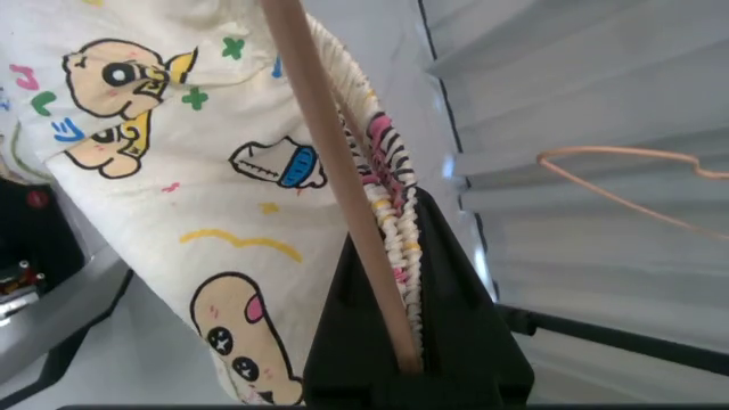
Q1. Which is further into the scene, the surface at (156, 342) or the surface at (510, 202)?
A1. The surface at (510, 202) lies farther out.

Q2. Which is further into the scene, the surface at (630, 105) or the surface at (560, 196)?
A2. The surface at (560, 196) lies farther out.

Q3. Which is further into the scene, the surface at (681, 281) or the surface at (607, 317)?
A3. The surface at (607, 317) lies farther out.

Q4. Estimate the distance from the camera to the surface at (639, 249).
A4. 103.2 cm.

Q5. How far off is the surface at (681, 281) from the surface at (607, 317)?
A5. 23.9 cm or so.

